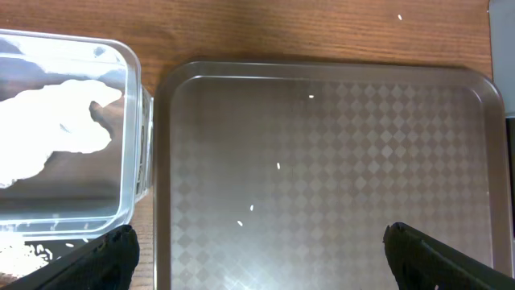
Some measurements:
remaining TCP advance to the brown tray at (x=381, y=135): 21 cm.
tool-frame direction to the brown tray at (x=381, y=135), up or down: Down.
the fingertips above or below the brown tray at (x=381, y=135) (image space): Below.
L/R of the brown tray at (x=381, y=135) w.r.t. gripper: Right.
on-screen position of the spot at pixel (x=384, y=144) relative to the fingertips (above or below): Above.
